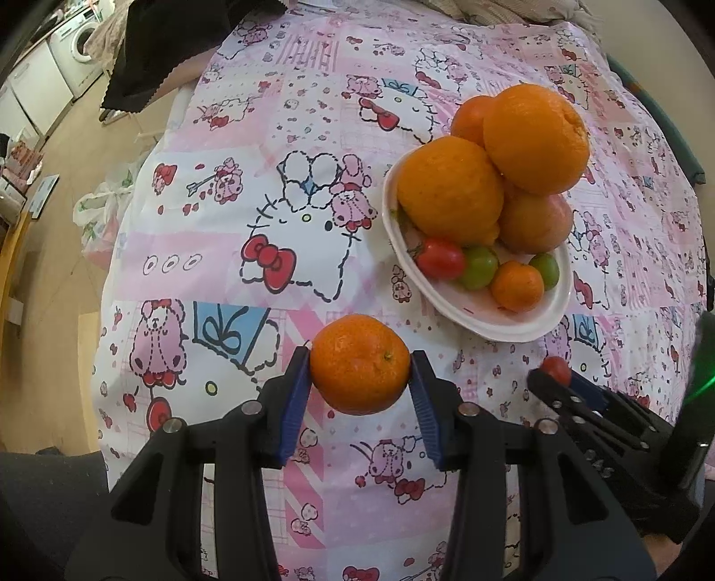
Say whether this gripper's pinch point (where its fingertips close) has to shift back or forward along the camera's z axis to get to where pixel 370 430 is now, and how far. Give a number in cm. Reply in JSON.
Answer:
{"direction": "forward", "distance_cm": 2.9}

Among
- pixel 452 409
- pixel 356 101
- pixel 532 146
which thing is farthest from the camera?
pixel 356 101

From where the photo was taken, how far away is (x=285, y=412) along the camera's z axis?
0.251 ft

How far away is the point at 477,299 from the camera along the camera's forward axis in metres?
0.20

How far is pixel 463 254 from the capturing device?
19.4 centimetres

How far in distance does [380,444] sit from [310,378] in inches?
3.34

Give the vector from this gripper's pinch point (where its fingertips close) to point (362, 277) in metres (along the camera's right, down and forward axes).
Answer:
(0.003, -0.041, 0.058)

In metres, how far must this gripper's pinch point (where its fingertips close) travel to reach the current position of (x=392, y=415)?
0.07

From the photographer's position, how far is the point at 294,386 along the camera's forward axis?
90 millimetres

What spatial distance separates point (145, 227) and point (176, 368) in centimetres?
12.8

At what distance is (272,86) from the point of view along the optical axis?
247 mm

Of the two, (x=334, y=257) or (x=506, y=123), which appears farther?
(x=334, y=257)

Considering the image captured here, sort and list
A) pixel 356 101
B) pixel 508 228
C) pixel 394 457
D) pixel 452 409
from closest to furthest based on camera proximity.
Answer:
pixel 452 409 < pixel 394 457 < pixel 508 228 < pixel 356 101

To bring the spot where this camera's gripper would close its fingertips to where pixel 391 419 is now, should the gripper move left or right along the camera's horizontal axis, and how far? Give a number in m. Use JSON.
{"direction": "right", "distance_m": 0.021}

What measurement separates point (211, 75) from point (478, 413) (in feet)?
1.36

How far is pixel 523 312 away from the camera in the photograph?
203 millimetres

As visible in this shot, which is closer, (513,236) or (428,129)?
(513,236)

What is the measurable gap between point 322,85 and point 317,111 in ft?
0.19

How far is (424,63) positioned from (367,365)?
0.46m

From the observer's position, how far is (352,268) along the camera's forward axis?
0.19m

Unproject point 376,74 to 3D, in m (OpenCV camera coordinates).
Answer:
(0.023, -0.290, 0.294)

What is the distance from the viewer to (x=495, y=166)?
163 millimetres

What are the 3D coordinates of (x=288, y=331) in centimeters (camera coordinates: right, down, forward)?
(-4.4, 2.9, 16.8)

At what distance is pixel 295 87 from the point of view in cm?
25.1

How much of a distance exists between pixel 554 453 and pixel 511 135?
16.4 cm

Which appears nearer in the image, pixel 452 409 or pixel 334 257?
pixel 452 409

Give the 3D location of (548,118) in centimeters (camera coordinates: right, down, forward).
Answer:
(11.1, -9.8, 10.9)
